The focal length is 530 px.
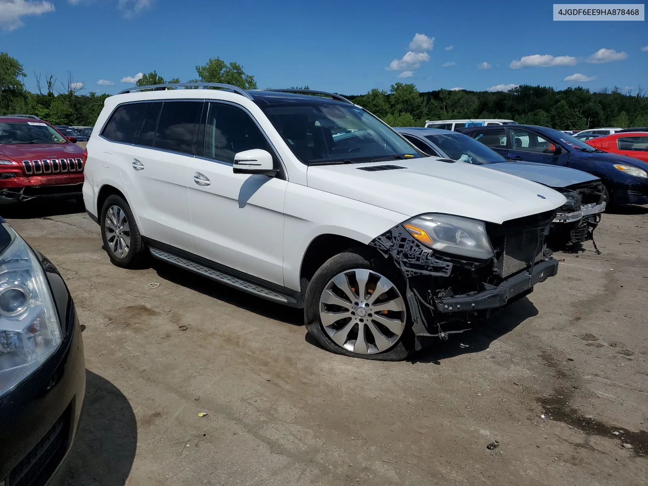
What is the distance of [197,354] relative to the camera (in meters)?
3.85

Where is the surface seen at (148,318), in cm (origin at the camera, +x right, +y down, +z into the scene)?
(-149, 64, 452)

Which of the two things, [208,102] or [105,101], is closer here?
[208,102]

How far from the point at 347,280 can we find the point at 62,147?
24.7ft

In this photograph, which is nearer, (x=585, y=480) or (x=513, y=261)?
(x=585, y=480)

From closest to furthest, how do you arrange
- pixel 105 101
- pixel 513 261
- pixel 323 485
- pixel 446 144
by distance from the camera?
1. pixel 323 485
2. pixel 513 261
3. pixel 105 101
4. pixel 446 144

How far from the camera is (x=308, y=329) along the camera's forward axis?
3.88 metres

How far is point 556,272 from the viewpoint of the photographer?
4.22m

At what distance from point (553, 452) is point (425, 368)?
1.05 metres

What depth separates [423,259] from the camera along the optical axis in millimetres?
3254

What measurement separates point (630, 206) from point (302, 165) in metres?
9.78

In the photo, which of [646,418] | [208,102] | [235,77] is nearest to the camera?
[646,418]

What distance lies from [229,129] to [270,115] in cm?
44

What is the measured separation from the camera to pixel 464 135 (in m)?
8.34

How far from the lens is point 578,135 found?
1118 inches

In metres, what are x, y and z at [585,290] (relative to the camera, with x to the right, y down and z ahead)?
(2.71, 0.49, 5.52)

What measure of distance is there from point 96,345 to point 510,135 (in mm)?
8519

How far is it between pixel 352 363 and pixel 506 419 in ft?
3.53

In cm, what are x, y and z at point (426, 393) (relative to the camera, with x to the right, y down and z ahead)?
(64, 95, 335)

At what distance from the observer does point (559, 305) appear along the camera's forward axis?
199 inches

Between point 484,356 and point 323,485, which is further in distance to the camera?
point 484,356

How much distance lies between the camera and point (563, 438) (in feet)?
9.60

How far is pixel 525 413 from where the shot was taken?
3170 millimetres
